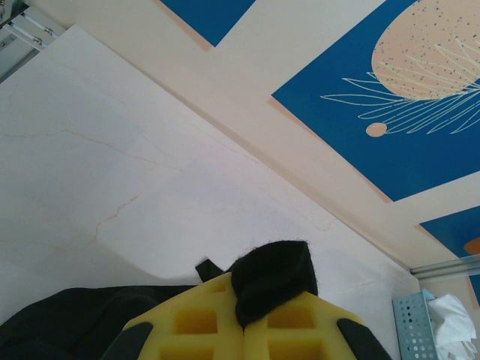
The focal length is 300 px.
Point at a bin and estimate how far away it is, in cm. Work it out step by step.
Pixel: (412, 322)
Endpoints: (397, 331), (430, 324)
Size in pixels = sqrt((430 - 397)**2 + (331 - 324)**2) = 34 px
Real size ~ 7.7 cm
Distance from the camera = focal length * real size / size in pixels = 300 * 7.7 / 34 = 67.9 cm
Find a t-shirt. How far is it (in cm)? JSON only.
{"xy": [274, 278], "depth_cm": 6.9}
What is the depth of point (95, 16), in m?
0.44
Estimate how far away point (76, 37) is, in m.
0.45
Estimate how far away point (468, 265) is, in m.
0.85
